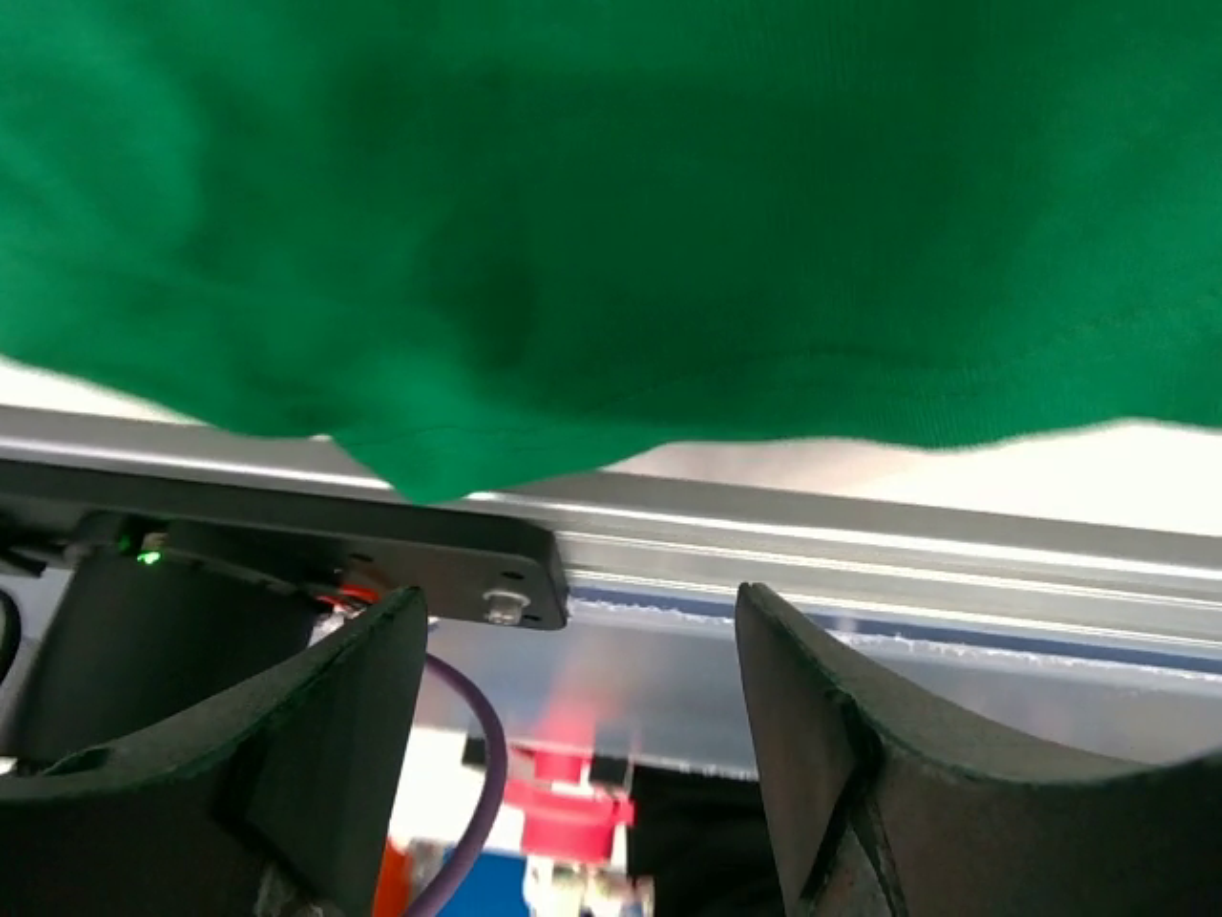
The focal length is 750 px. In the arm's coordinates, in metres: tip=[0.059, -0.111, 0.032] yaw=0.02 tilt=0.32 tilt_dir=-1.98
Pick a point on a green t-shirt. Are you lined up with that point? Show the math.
Green t-shirt: pixel (493, 243)
Going straight down, the gripper lands at: (601, 469)
Offset right in the image ≈ -0.012 m
Offset up in the image ≈ 0.072 m
Image right, in the arm's axes = (cos(yaw), sin(yaw)) = (cos(0.02), sin(0.02)) = (1.000, 0.020)
Image up, in the arm's axes = (-sin(yaw), cos(yaw)) = (-0.020, 1.000)
Move = offset right × image right + offset up × image up = -0.012 × (1.000, 0.020) + 0.072 × (-0.020, 1.000) = (-0.013, 0.072) m
Goal = tip + move = (0.059, -0.111) + (-0.013, 0.072) = (0.046, -0.039) m
Distance to move = √((-0.013)² + 0.072²) = 0.073 m
Lined up (within 0.02 m)? 0.073 ≥ 0.02, so no
